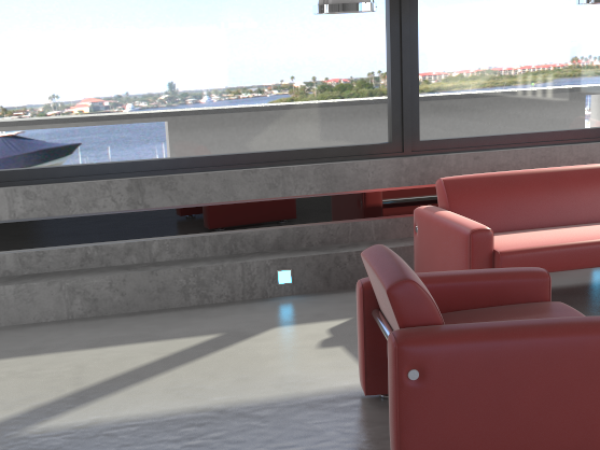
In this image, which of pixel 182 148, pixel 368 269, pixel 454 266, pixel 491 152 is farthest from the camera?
pixel 491 152

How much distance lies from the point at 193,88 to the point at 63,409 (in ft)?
10.1

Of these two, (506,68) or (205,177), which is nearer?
(205,177)

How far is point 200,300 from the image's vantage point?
23.9ft

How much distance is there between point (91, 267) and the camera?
24.1 ft

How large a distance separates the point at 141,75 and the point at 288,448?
147 inches

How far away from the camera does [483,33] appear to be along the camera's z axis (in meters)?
8.00

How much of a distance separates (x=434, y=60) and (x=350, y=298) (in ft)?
7.03

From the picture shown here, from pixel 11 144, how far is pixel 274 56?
2124 millimetres

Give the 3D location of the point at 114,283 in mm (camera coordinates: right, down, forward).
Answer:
(-1377, 438, 7084)

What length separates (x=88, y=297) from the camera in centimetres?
705

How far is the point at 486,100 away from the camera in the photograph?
810 cm

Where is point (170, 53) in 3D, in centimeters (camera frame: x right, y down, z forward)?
(-99, -131, 737)

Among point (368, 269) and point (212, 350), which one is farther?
point (212, 350)

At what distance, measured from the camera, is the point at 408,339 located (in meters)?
4.07

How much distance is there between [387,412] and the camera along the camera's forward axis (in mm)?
4980

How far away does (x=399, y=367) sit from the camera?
4.07 meters

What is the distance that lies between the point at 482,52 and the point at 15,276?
4168 mm

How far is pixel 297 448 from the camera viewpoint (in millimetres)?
4581

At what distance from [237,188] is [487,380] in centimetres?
379

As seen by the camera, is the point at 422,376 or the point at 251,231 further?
the point at 251,231

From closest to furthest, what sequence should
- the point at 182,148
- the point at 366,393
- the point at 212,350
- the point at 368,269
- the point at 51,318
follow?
the point at 368,269 → the point at 366,393 → the point at 212,350 → the point at 51,318 → the point at 182,148

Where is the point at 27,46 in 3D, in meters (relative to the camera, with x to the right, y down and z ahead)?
(-2.01, -1.31, 7.10)
